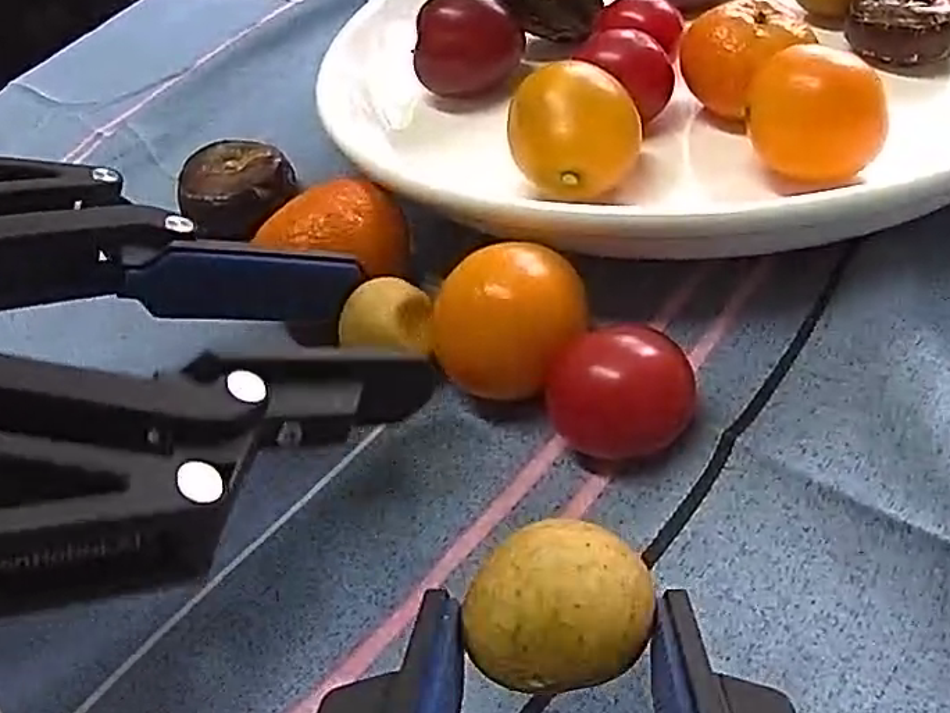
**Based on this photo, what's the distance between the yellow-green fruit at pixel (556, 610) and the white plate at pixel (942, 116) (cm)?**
It's about 20.9 cm.

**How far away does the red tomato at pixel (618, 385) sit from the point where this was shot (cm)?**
About 16.8 cm from the camera.

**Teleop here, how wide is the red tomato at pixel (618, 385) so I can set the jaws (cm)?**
About 3.1 cm across.

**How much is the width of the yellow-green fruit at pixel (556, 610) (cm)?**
Best guess: 2.7 cm.

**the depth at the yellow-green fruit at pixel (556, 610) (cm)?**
Somewhere near 11.1 cm.

